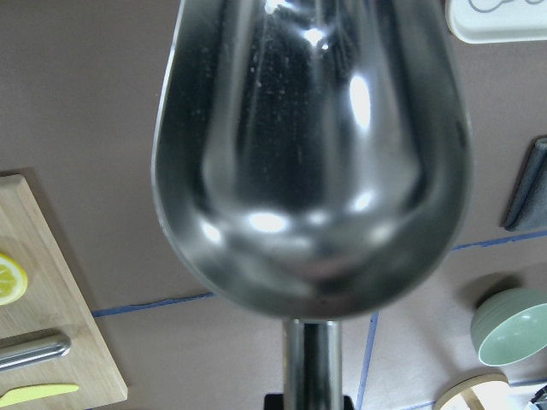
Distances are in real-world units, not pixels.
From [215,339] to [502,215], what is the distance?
0.383m

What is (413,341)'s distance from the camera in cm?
59.6

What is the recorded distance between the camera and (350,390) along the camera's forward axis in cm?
64.2

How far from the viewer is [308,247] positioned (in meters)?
0.147

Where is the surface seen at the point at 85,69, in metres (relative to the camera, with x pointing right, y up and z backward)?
(-0.138, 0.098, -0.287)

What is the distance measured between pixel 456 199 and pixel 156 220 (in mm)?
285

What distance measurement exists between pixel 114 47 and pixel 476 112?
325mm

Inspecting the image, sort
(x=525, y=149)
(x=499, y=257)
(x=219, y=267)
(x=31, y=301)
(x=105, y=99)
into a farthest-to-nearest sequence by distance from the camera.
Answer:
(x=499, y=257) > (x=525, y=149) > (x=31, y=301) > (x=105, y=99) > (x=219, y=267)

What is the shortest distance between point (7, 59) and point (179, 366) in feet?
1.304

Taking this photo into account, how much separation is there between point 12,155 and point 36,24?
10.6cm

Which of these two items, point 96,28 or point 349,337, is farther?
point 349,337

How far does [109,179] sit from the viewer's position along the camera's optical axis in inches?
13.42

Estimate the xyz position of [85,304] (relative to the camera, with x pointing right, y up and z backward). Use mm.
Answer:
(-195, -105, -409)

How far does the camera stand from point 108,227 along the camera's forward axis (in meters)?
0.369

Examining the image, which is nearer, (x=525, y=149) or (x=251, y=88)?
(x=251, y=88)

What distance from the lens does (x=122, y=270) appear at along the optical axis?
401 mm

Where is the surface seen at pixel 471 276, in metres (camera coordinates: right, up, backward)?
(0.265, -0.098, -0.533)

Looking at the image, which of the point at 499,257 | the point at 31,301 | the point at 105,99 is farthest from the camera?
the point at 499,257

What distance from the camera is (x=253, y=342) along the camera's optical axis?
51.5cm

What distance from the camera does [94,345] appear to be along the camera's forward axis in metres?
0.431

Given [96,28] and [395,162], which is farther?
[96,28]

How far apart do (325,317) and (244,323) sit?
38.2cm

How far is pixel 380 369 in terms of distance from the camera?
0.623 metres
